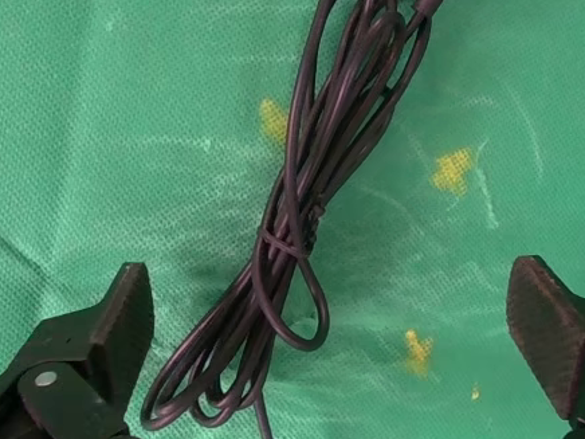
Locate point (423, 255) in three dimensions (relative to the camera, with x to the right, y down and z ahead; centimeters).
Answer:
(4.1, 1.1, 18.2)

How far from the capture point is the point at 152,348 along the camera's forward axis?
16.7cm

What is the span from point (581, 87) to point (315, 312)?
11.1 cm

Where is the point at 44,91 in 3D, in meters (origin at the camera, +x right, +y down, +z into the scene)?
(-0.066, -0.034, 0.156)

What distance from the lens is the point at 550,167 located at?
0.188 meters

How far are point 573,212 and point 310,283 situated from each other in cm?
9.4

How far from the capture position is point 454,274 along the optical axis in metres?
0.184

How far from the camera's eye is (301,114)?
15.6 centimetres

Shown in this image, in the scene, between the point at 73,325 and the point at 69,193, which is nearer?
the point at 73,325

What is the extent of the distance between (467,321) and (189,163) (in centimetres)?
10.0

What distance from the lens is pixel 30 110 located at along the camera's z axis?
0.156 m

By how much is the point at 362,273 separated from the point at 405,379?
0.038m

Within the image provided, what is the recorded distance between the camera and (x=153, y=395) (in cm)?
15.9

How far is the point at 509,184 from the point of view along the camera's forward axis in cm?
18.6

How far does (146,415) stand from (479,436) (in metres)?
0.109

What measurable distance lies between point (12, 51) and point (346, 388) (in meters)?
0.135

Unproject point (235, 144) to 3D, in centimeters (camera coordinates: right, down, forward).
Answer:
(-1.6, -2.1, 16.7)

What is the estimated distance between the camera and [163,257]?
16.6cm

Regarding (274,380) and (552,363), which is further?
(274,380)

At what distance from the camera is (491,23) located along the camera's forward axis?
0.181 m

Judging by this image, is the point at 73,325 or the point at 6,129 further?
the point at 6,129
